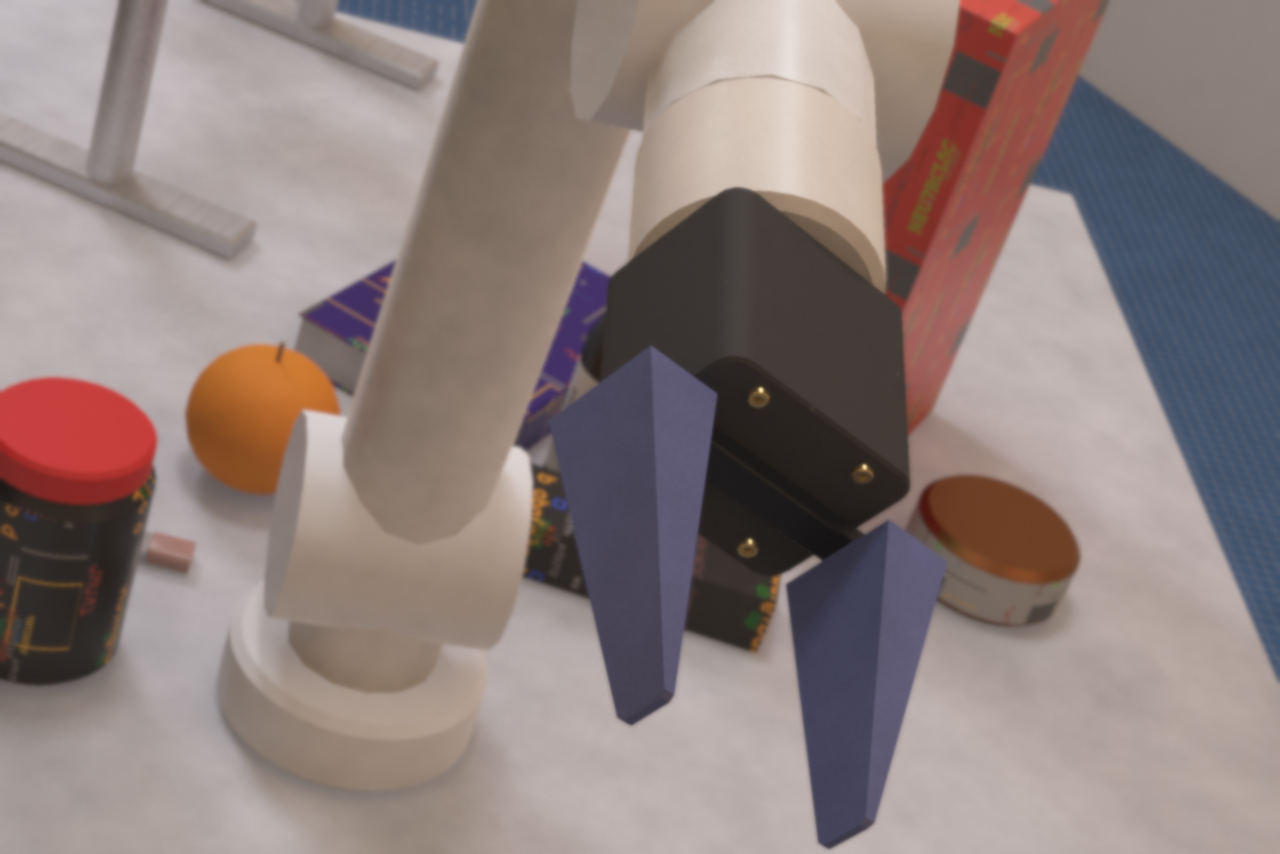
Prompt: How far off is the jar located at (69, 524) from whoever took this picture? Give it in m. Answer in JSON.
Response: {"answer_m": 0.898}

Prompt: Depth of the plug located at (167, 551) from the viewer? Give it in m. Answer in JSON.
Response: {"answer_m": 1.026}

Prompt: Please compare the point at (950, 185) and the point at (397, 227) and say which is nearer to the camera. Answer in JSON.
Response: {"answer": "point at (950, 185)"}

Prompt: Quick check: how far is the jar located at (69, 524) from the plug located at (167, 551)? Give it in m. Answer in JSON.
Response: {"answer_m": 0.129}

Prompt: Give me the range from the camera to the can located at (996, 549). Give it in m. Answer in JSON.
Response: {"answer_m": 1.170}

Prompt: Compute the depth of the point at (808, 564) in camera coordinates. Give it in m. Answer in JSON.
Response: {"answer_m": 1.176}

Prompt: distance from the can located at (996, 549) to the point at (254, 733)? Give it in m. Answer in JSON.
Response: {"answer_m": 0.398}

